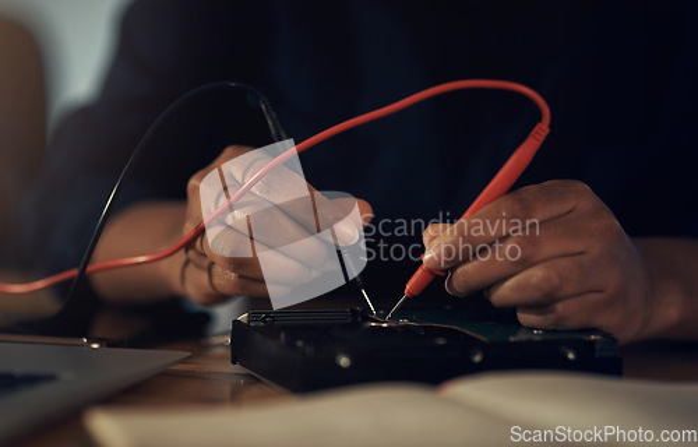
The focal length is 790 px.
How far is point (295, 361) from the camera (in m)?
0.271
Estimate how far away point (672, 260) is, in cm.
45.6
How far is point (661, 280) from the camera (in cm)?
43.1
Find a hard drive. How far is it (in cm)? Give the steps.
Position in the image: (404, 348)
Edge pixels: (231, 345), (616, 348)
Apparent size = sqrt((616 - 231)^2 + (348 - 345)^2) = 385 px
True size ≈ 14.1 cm
Distance from the camera = focal length * true size / apparent size = 790 * 14.1 / 385 = 28.9 cm
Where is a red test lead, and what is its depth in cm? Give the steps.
Position in the image: (489, 190)
Edge pixels: (388, 319), (547, 109)
Apparent size = sqrt((547 - 388)^2 + (319 - 109)^2) = 263 px
True size ≈ 11.6 cm
Distance from the camera = focal length * true size / apparent size = 790 * 11.6 / 263 = 34.8 cm
